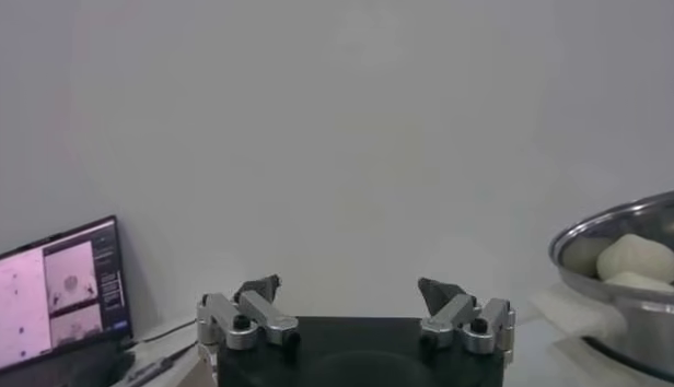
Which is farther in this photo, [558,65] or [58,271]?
[58,271]

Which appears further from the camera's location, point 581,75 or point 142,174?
point 142,174

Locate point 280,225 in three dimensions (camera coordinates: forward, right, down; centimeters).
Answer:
(70.3, -11.0, 6.3)

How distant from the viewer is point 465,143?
2.150 feet

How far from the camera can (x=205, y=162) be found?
0.71m

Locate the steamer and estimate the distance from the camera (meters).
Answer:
(640,319), 0.277 meters

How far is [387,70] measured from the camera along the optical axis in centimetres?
66.3

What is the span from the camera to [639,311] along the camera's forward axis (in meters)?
0.28

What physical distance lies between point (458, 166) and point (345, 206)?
22.2 centimetres

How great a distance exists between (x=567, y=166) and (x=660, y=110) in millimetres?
165

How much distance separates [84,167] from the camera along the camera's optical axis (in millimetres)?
740

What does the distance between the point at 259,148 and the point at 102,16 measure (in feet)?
1.39

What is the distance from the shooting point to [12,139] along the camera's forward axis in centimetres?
75.8

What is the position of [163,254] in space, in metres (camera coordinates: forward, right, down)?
(0.731, -0.354, 0.124)

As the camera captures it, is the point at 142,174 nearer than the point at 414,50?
No

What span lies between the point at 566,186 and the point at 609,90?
17.6cm

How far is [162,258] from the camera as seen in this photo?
731 millimetres

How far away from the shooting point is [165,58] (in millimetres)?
711
